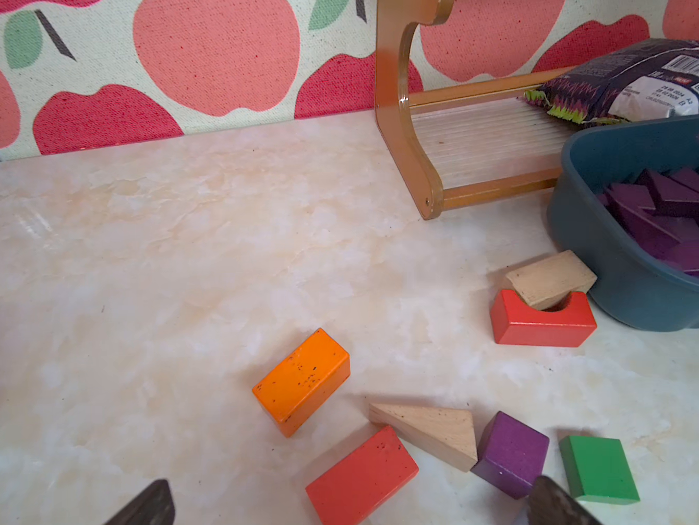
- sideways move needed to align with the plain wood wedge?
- The side-to-side move that centers the gripper on the plain wood wedge is 4.9 centimeters to the right.
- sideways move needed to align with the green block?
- The side-to-side move that centers the gripper on the green block is 14.2 centimeters to the right.
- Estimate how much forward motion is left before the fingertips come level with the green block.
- To be level with the green block, the gripper must still advance 7.2 centimeters.
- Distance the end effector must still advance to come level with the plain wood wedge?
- Counting only the direction the gripper points, the plain wood wedge is ahead of the jaw tips by 8.2 centimeters.
